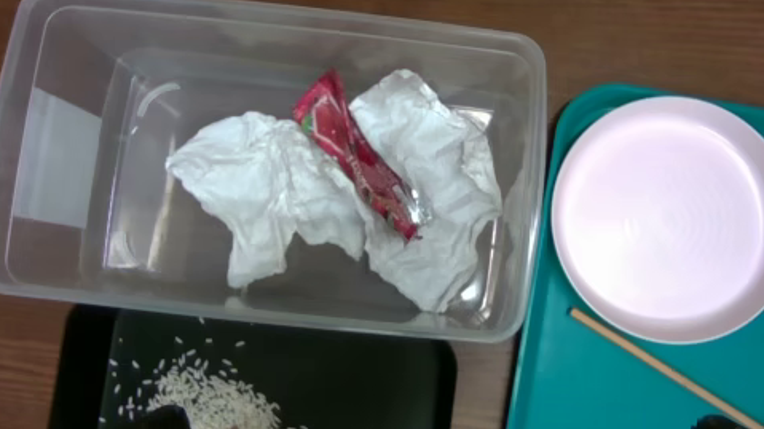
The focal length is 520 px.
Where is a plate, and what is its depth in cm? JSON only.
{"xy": [673, 201], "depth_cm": 40.9}
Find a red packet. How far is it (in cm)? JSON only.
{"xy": [322, 115], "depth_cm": 36.3}
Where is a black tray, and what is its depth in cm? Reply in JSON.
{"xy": [362, 386], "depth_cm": 39.2}
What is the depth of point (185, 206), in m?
0.399
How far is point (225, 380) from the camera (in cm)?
38.9
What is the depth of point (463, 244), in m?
0.390
